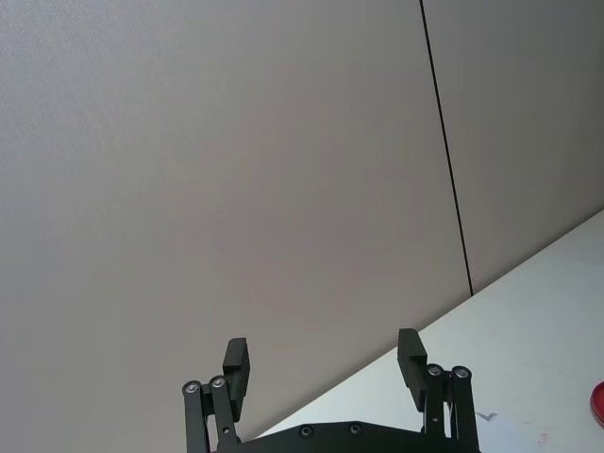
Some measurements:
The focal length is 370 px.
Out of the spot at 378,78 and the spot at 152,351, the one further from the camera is the spot at 378,78.
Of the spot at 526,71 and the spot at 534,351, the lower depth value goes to the spot at 534,351.
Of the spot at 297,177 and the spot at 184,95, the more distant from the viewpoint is the spot at 297,177.
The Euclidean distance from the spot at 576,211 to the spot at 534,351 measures 17 inches.
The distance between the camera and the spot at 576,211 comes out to 26 inches.
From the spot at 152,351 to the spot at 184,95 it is 10 inches.
